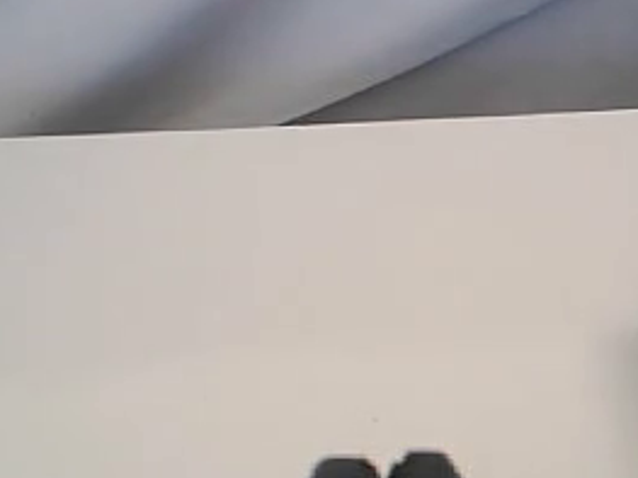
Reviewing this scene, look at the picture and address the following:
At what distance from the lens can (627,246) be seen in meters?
0.547

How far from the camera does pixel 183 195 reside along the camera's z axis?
2.050ft

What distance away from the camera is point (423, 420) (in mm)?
446

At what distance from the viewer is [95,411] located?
1.540 feet

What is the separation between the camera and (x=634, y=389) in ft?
1.487

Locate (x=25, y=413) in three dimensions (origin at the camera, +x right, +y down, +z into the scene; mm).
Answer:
(-114, 68, 471)

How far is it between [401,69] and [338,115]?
0.064 meters

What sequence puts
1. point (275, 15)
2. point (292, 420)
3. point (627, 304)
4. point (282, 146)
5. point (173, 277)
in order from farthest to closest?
point (275, 15) > point (282, 146) > point (173, 277) > point (627, 304) > point (292, 420)

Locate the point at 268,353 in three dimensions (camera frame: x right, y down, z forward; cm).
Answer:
(-2.1, 4.7, 49.4)

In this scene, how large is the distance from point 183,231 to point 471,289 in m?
0.152

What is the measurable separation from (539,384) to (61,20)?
0.592 meters

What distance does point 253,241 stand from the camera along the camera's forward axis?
22.67 inches

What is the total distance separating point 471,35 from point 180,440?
0.570m

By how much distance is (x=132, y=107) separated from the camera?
96.6cm

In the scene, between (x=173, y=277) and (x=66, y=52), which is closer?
(x=173, y=277)

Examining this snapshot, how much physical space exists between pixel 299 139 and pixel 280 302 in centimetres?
17.3

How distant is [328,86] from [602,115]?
32.7 centimetres

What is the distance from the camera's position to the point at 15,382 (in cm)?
49.0

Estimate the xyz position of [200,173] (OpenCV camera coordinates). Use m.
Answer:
(-0.064, -0.035, 0.646)

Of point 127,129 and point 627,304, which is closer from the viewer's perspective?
point 627,304

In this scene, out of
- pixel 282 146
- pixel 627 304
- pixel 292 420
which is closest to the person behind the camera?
pixel 292 420

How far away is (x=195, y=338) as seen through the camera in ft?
1.665
